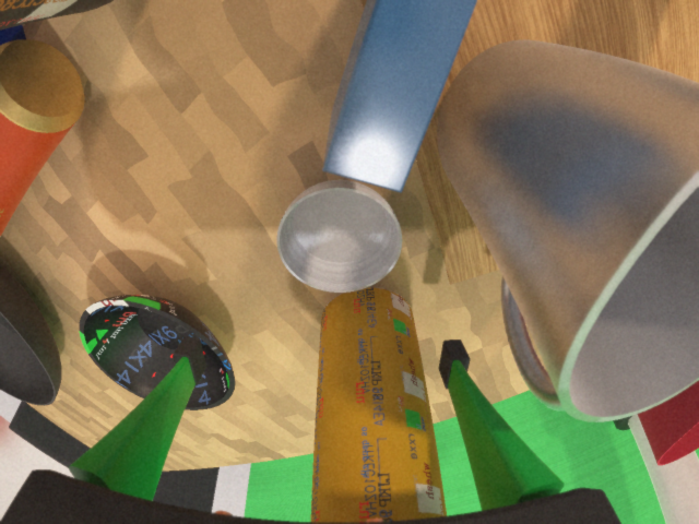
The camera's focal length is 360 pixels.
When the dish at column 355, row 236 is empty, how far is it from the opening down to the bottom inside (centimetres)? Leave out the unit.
1.7

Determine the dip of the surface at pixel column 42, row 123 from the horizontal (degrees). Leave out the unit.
66

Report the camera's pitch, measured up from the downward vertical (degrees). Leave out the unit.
37

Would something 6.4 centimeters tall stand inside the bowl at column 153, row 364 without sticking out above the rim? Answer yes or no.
No

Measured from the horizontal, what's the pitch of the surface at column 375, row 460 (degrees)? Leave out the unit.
90

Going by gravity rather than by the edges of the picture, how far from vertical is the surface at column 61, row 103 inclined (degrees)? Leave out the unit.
0

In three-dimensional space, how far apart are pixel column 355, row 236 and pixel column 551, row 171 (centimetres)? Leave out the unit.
11.6

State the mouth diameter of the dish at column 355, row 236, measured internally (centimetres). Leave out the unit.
5.2

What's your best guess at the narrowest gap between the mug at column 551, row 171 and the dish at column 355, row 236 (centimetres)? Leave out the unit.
2.7

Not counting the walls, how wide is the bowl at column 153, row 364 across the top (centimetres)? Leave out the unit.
9.7

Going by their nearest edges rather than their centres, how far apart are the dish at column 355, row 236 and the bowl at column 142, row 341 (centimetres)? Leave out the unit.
5.8

